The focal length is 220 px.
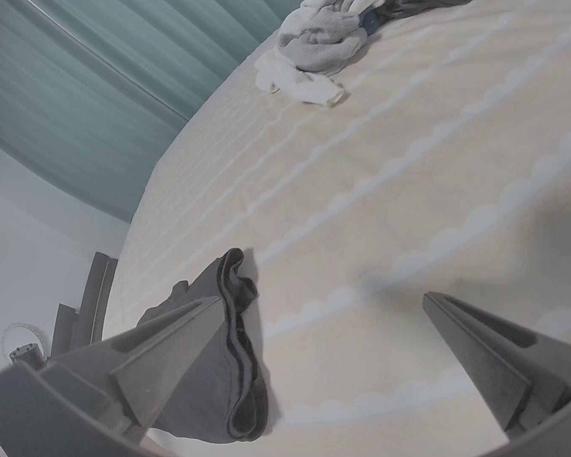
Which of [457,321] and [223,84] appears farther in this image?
[223,84]

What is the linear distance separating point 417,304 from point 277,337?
123 mm

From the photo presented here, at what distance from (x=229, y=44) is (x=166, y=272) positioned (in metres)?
1.426

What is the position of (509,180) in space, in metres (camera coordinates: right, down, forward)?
(0.142, -0.025, 0.094)

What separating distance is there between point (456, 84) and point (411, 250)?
16.0 cm

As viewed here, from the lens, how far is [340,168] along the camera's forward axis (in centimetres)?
20.6

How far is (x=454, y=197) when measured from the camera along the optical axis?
0.397 feet

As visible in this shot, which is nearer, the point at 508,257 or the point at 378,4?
the point at 508,257

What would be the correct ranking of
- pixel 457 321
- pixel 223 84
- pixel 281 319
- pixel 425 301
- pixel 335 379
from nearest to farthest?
1. pixel 457 321
2. pixel 425 301
3. pixel 335 379
4. pixel 281 319
5. pixel 223 84

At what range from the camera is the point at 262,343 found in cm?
20.1

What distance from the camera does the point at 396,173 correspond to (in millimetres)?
160

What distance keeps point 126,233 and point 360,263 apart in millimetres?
2905

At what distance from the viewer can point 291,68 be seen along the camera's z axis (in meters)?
0.291

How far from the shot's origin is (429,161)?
0.462 ft

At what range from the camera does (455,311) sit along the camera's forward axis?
0.067 metres

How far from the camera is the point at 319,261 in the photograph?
188 millimetres

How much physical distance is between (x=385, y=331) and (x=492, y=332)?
88 millimetres

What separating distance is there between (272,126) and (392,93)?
0.213 meters

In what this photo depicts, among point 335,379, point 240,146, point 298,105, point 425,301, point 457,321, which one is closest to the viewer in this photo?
point 457,321

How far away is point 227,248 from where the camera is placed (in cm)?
30.3

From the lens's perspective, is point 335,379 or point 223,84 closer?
point 335,379

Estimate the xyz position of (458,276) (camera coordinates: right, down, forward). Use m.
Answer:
(0.101, 0.033, 0.108)

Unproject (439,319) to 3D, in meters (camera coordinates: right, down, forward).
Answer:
(0.061, 0.040, 0.075)
